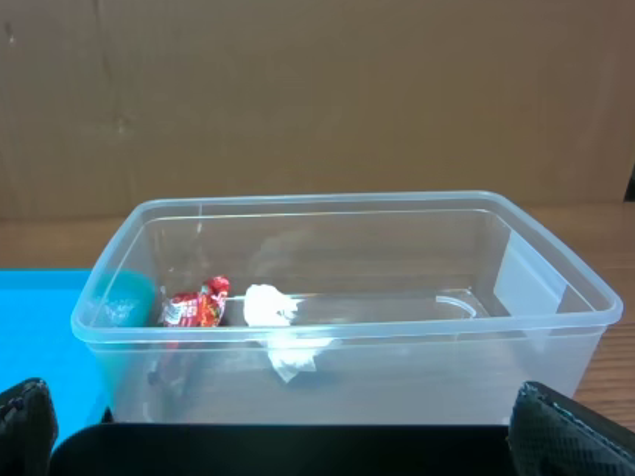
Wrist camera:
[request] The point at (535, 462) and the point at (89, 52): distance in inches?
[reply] 22.6 inches
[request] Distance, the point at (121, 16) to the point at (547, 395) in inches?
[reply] 21.8 inches
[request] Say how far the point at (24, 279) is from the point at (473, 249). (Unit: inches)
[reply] 16.8 inches
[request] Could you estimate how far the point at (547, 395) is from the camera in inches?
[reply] 3.5 inches
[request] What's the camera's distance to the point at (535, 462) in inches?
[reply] 3.5 inches
